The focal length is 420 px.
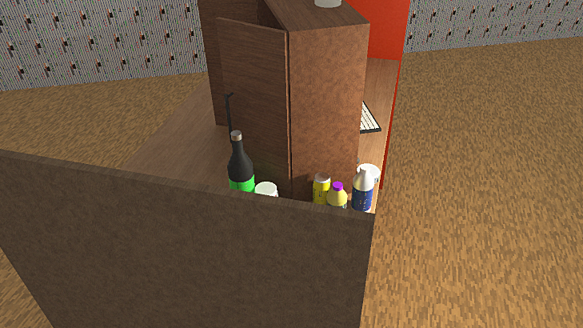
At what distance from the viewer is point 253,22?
57.19 inches

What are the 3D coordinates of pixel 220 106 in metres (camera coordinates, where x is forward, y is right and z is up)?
(1.710, -0.288, 0.232)

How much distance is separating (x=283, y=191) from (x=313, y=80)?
1.319ft

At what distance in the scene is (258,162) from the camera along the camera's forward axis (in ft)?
4.431

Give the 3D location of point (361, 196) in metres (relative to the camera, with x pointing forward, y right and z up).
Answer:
(1.296, 0.215, -0.100)

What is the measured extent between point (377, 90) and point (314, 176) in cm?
86.7

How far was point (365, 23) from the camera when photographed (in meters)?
1.068

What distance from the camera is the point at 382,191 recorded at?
2.805m

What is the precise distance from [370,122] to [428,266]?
3.374 ft

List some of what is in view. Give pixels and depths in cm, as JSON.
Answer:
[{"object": "bottle", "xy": [362, 190], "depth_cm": 127.9}, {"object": "can", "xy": [321, 187], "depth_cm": 128.3}]

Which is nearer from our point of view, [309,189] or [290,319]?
[290,319]

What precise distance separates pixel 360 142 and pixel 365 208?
405 millimetres

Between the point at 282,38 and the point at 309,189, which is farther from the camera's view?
the point at 309,189

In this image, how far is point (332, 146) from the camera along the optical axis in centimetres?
128.2

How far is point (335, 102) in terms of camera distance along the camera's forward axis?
1189mm

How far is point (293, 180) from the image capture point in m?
1.326

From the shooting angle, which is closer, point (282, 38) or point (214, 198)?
point (214, 198)

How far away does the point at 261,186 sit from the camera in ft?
4.258
